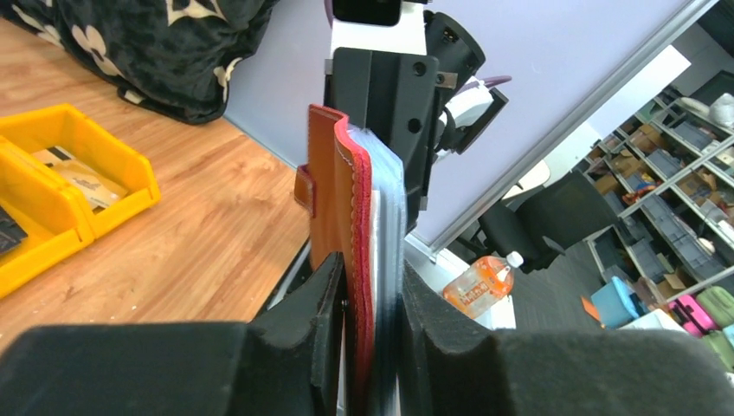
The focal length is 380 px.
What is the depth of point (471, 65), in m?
0.288
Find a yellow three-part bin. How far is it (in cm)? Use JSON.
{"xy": [41, 199], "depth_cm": 45.4}
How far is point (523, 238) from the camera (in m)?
2.543
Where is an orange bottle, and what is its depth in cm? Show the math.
Pixel: (480, 288)
Opposite edges: (472, 264), (501, 299)
Size in the image = sqrt((501 - 472)**2 + (299 - 264)**2) = 45 px
True size ~ 9.4 cm
Depth = focal length * true size / size in the image = 380 * 9.4 / 45 = 79.4 cm
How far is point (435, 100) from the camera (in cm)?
21.6
